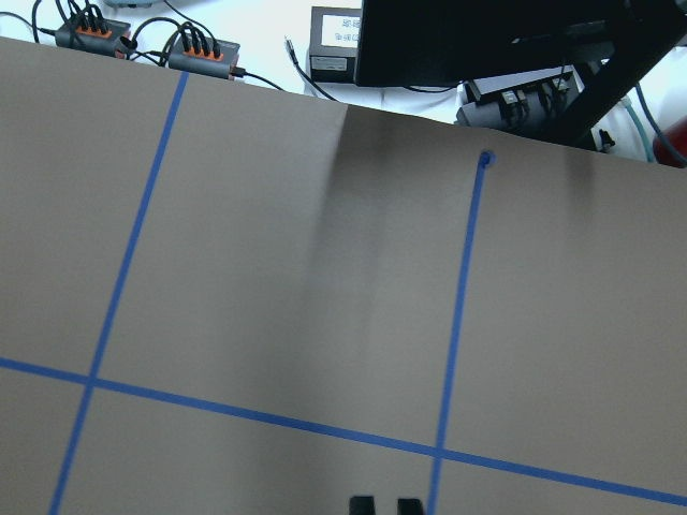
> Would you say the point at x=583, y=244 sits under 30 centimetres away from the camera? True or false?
False
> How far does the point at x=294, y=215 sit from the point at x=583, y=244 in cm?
35.7 centimetres
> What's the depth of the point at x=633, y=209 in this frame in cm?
62.1 centimetres
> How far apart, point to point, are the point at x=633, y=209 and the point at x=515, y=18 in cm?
28.1 centimetres
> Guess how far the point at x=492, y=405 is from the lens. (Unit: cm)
56.7 centimetres
